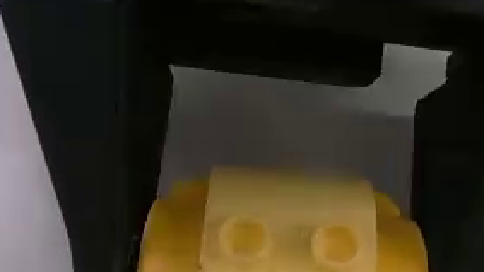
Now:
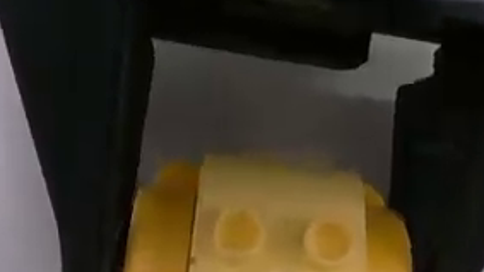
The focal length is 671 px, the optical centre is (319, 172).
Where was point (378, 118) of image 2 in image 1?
[399, 135]
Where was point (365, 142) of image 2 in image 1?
[384, 154]
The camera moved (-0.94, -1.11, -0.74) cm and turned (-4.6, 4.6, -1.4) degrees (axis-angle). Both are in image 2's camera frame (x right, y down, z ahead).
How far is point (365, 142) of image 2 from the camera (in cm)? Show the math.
Same point in image 1: (384, 154)
Lens distortion: small
With the camera's turn undone = (384, 154) rotated by (4.6, -4.6, 1.4) degrees = (331, 101)
Parallax in y = 101 − 142 = -41 px
Pixels from centre = 101 − 172 = -71 px
Depth = (focal length × move down − pixels from centre × move ahead) / parallax = (671 × (-1.11) − (-71) × (-0.74)) / (-41) = (-744.81 − 52.54) / (-41) = -797.35 / (-41) = 19.4 cm
